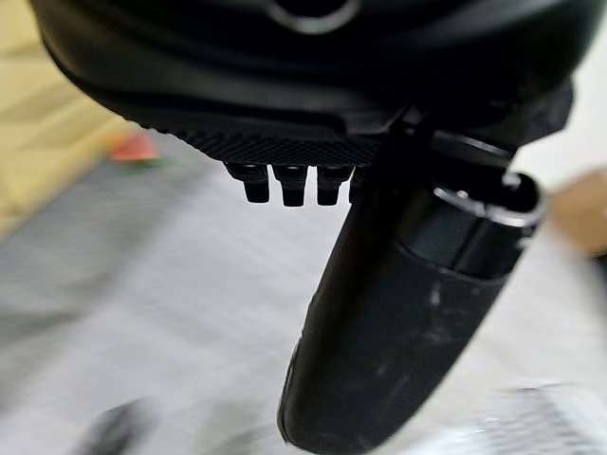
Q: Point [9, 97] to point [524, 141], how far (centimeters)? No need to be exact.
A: About 50 cm, straight-line.
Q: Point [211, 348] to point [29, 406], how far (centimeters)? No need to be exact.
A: About 30 cm, straight-line.
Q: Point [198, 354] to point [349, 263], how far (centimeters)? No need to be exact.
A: About 67 cm, straight-line.
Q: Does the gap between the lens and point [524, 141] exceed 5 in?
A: no
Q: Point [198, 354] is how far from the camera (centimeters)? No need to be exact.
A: Somewhere near 63 cm.
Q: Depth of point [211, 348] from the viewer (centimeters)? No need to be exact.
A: I'd say 65 cm.
